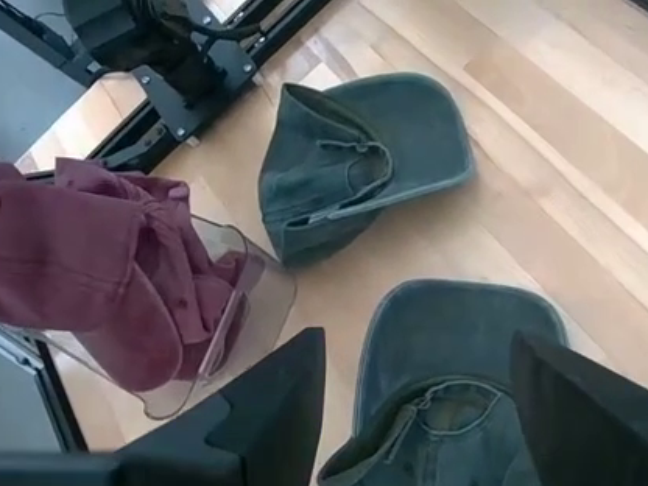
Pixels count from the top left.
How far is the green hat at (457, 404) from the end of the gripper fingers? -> 31.2 cm.
